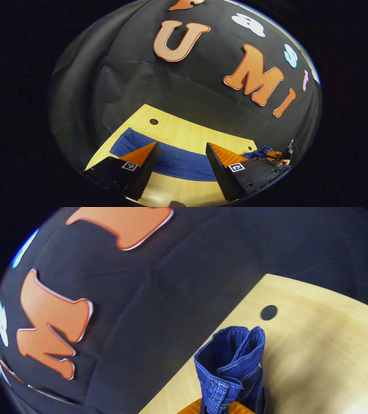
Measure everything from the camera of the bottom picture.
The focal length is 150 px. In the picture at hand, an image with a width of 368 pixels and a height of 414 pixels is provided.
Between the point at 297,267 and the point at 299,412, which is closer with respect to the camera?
the point at 299,412

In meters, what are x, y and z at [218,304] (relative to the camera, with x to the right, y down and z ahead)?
(0.110, -0.023, 0.475)

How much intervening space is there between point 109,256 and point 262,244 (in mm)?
450

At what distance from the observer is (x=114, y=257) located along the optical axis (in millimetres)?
314

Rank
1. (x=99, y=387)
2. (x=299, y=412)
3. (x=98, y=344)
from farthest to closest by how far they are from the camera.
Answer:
(x=99, y=387)
(x=98, y=344)
(x=299, y=412)

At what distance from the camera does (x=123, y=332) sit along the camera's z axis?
0.400m

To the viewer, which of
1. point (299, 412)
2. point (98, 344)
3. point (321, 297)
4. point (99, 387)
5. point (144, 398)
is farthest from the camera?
point (144, 398)

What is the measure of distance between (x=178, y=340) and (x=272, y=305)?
321 millimetres

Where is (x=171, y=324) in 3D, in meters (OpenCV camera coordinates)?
(-0.037, 0.046, 0.446)

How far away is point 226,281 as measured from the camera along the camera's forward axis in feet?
1.446

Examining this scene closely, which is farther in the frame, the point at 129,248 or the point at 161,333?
the point at 161,333

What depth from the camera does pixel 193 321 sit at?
469 mm

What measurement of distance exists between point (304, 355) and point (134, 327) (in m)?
0.427

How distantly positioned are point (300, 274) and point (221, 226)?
37.3cm

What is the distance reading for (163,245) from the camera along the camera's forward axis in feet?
1.104

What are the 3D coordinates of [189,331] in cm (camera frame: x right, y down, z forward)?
(1.6, 7.6, 48.1)

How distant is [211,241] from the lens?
363mm

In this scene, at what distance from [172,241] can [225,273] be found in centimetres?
18.8

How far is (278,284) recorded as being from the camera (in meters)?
0.405

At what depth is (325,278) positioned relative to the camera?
377mm

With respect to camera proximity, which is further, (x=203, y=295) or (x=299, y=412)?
(x=203, y=295)

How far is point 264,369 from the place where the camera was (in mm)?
262

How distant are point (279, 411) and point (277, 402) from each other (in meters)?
0.022
